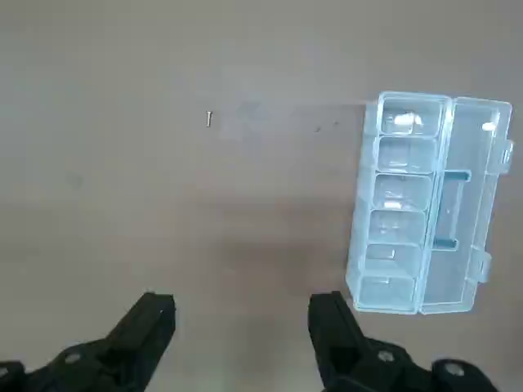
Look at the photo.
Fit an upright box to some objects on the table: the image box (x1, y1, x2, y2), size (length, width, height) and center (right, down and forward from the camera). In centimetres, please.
1. clear plastic compartment box: [346, 91, 513, 314]; [37.7, 23.7, 9.7]; [28.3, 2.2, 54.3] cm

